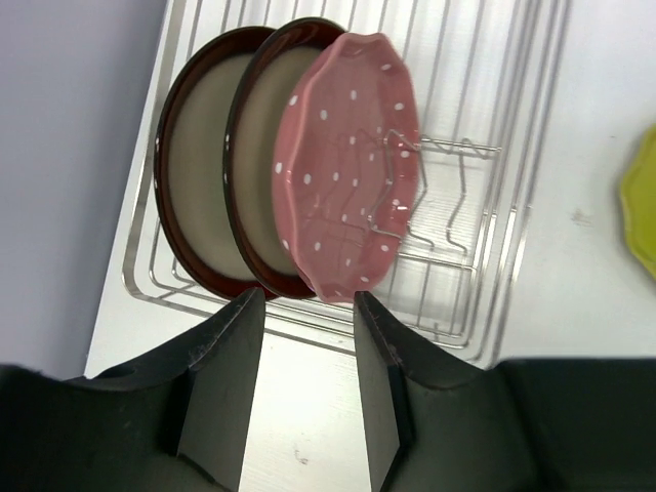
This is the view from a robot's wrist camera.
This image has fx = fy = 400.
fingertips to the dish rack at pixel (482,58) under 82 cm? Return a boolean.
True

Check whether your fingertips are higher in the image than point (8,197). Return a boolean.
False

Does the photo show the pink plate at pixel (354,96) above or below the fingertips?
Above

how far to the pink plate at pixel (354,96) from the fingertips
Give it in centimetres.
18.6

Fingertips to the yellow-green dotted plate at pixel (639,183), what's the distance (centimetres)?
34.2

